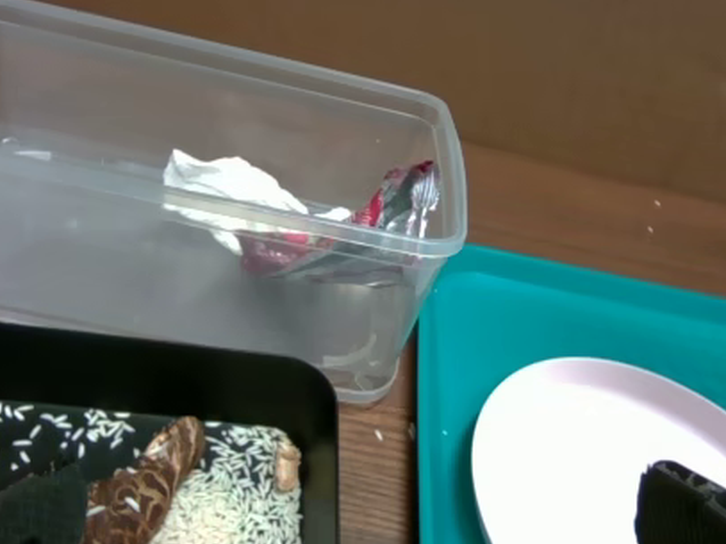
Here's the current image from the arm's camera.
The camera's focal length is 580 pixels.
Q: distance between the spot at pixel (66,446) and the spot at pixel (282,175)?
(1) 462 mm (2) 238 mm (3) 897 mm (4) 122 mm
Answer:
2
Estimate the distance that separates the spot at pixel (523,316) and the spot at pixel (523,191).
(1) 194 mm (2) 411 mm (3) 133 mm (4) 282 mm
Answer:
1
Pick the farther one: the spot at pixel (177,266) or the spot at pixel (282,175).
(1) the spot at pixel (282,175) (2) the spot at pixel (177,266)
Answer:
1
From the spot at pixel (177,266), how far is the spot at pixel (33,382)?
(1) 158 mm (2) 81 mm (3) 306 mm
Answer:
2
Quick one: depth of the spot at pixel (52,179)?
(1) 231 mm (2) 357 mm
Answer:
1
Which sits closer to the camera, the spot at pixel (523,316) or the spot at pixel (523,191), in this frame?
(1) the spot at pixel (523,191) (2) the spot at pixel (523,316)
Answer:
2
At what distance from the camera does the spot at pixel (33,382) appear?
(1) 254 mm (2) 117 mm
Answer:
1
